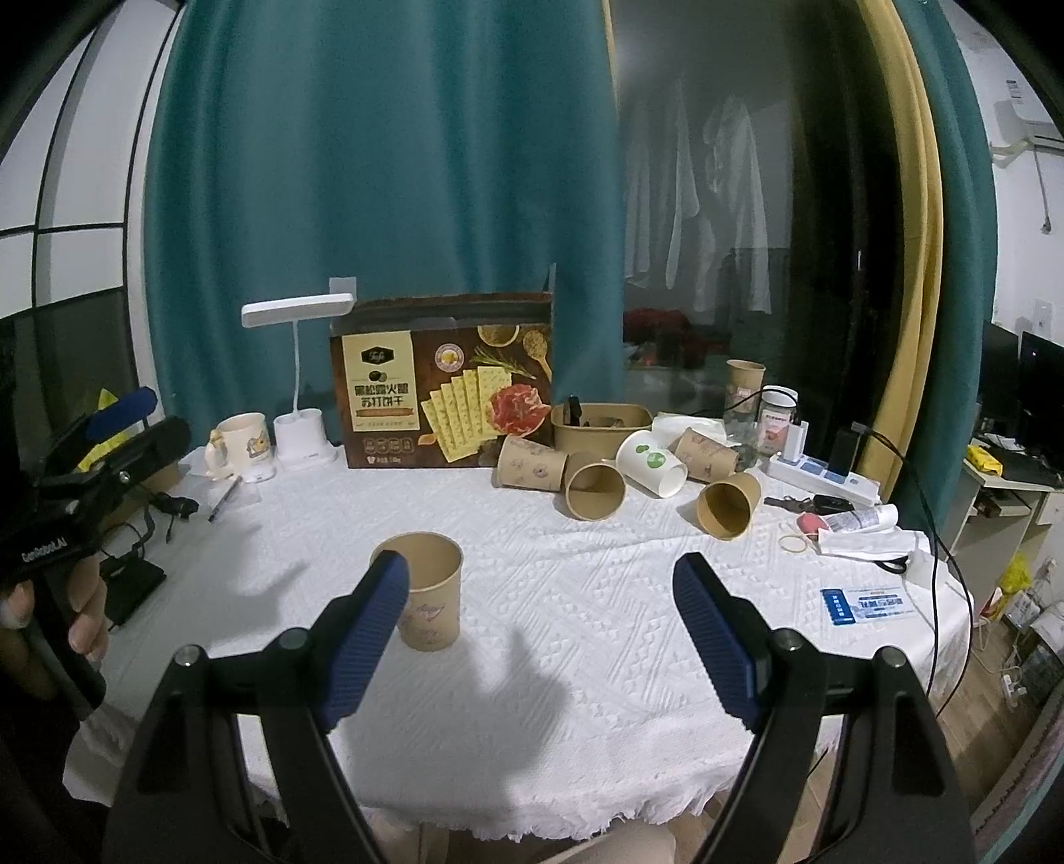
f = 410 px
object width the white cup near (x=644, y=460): 6.1 cm
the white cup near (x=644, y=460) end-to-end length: 10.3 cm
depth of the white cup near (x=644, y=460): 52.9 cm
